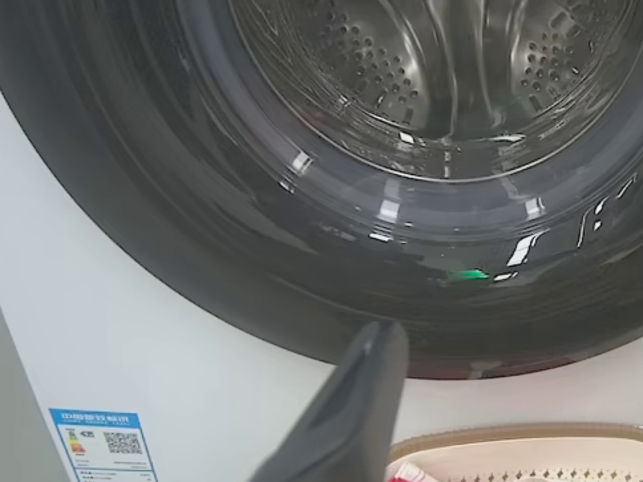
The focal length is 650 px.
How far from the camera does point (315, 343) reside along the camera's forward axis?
48.4 cm

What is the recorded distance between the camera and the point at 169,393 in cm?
58.6

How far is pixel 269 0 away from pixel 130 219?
0.163 meters

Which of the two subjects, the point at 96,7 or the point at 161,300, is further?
the point at 161,300

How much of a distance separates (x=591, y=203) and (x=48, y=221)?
373 mm

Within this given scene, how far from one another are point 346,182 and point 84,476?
0.383 m

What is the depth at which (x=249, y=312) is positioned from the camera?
1.574 ft

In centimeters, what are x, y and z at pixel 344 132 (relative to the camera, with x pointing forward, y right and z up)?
(48.3, 1.8, 7.7)

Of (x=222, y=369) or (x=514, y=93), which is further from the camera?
(x=222, y=369)

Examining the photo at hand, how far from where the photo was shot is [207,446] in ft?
2.028

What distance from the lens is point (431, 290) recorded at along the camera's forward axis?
0.453m

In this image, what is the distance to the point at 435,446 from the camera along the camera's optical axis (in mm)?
540

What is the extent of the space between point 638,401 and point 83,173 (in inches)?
17.93

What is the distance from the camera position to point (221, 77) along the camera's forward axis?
46.0 cm

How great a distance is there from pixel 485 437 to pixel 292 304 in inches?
8.38

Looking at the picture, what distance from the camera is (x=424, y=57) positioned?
0.449 m

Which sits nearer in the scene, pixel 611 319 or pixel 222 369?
pixel 611 319

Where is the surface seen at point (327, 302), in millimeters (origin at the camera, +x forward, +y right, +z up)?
(468, 6, -43)

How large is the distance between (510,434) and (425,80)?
0.309 m

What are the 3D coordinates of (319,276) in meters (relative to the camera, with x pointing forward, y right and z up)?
(0.462, 0.000, -0.025)

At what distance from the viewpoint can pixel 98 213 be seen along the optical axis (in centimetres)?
46.5
